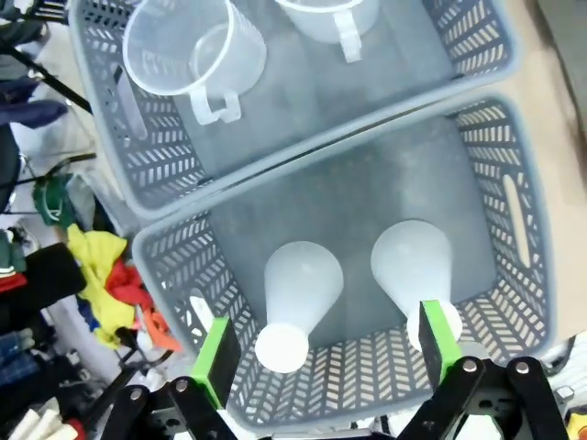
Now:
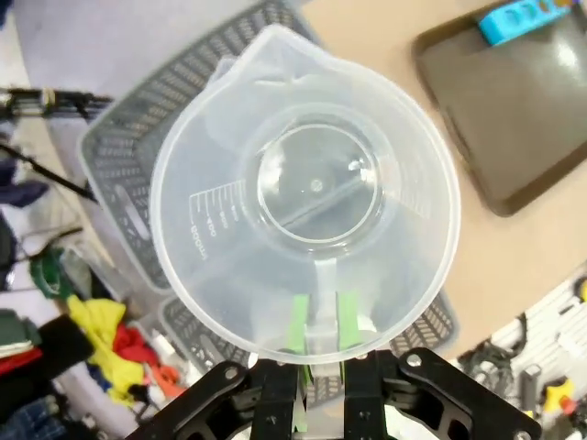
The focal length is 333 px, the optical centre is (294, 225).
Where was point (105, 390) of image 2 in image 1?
[92, 329]
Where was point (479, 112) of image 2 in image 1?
out of view
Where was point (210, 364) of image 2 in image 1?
[198, 334]
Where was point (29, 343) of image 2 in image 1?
[11, 269]
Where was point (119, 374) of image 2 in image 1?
[108, 314]
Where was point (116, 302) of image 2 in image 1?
[118, 236]
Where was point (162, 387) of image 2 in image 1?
[151, 334]
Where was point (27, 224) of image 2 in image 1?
[39, 146]
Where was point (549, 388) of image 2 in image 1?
[573, 414]
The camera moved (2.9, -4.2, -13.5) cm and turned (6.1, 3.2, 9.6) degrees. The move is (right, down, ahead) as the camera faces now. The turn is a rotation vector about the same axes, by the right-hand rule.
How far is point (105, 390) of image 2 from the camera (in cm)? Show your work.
Match in image 1: (92, 329)
Lens distortion: too large to triangulate
Depth by eye ≈ 134.8 cm
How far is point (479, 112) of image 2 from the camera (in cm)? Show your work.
Match in image 1: out of view, so can't triangulate
Depth by eye ≈ 41.1 cm
